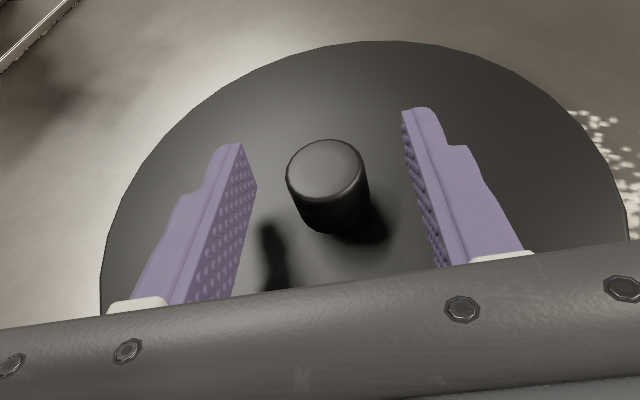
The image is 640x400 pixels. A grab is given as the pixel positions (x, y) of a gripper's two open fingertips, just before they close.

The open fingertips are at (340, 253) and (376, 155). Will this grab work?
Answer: Yes

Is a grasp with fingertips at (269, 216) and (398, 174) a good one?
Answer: Yes

